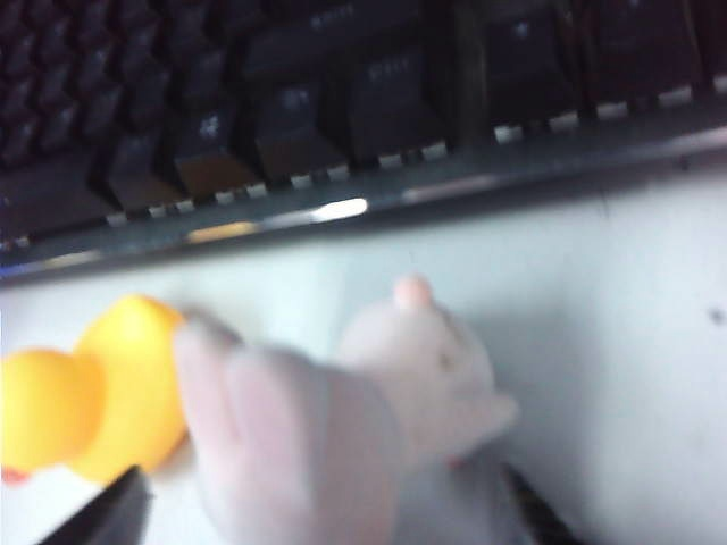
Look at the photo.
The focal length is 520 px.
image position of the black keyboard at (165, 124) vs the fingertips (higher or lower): Higher.
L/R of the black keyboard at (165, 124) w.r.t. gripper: Left.
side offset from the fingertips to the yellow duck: 0.057 meters to the left.
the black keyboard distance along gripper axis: 0.073 meters.
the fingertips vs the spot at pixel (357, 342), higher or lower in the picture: Lower.
